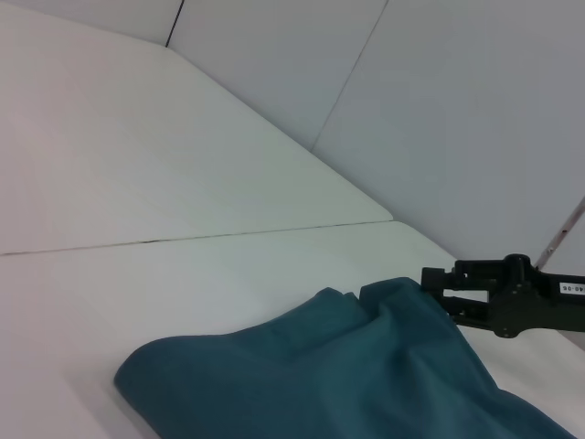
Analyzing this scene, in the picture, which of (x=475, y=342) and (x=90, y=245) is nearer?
(x=90, y=245)

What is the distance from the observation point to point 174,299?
0.387 m

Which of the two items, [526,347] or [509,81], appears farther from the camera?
[509,81]

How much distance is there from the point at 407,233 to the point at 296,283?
328 millimetres

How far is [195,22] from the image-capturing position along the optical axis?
1049 mm

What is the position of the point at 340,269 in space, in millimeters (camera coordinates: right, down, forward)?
(55, 47, 565)

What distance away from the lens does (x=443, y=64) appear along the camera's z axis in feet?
2.600

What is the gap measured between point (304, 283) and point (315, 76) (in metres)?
0.510

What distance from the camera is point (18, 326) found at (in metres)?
0.302

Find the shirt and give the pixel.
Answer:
(347, 375)

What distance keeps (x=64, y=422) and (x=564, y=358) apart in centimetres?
56.7

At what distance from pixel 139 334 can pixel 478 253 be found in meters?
0.568

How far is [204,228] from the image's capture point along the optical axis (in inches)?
19.79

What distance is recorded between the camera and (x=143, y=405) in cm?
28.5

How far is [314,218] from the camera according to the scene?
2.161 feet

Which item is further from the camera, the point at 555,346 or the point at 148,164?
the point at 555,346

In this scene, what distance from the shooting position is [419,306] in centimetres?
43.5

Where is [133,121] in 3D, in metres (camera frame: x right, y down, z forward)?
(-0.179, -0.119, 0.655)
